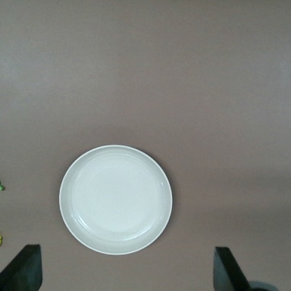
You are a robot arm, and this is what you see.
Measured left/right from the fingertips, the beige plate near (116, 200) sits 4.6 centimetres left.
